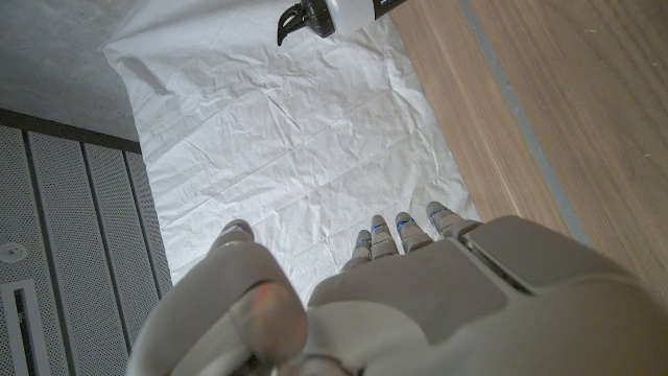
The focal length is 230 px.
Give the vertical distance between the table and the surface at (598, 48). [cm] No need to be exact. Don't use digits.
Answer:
Zero centimetres
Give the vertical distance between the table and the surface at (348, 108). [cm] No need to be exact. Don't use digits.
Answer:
Seventeen centimetres
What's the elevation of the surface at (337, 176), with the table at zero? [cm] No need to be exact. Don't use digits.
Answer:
Twenty-five centimetres
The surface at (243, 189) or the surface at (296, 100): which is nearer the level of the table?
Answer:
The surface at (296, 100)
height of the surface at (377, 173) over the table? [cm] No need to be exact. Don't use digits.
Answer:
Sixteen centimetres
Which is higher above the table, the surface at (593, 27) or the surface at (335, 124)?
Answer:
The surface at (335, 124)
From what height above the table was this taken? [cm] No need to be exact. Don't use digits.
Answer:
Sixteen centimetres
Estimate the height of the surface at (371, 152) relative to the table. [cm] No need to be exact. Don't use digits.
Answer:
Sixteen centimetres
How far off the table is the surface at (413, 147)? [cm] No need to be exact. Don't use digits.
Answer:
Seven centimetres
